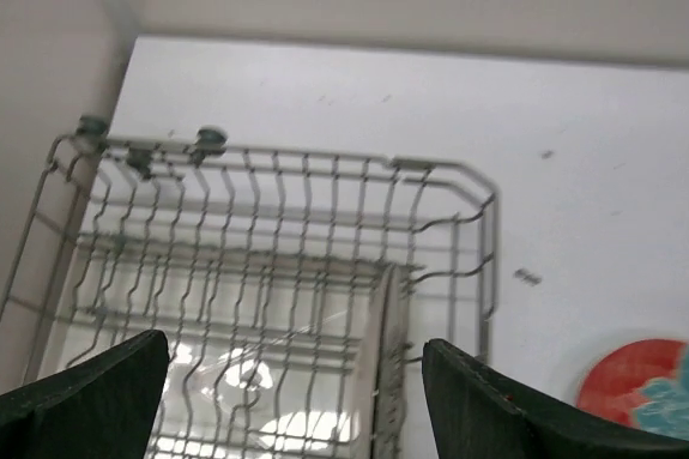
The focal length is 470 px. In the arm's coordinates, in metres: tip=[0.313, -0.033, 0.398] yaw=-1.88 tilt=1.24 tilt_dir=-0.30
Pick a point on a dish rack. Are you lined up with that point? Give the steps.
Dish rack: pixel (296, 275)
Going straight down, the gripper lands at: (308, 429)
Error right in the picture ~ -0.016 m
Error up in the picture ~ 0.161 m
Picture right, in the arm's axes = (cos(yaw), sin(yaw)) = (cos(-1.88), sin(-1.88)) = (-0.304, -0.953)
Picture up, in the arm's axes = (-sin(yaw), cos(yaw)) = (0.953, -0.304)
Move = error right * picture right + error up * picture up = -0.016 * (-0.304, -0.953) + 0.161 * (0.953, -0.304) = (0.158, -0.034) m
Goal = tip + move = (0.313, -0.033) + (0.158, -0.034) = (0.471, -0.067) m
Length of the move = sqrt(0.158**2 + (-0.034)**2) = 0.162 m
Lined up (within 0.02 m)? 0.162 >= 0.02, so no
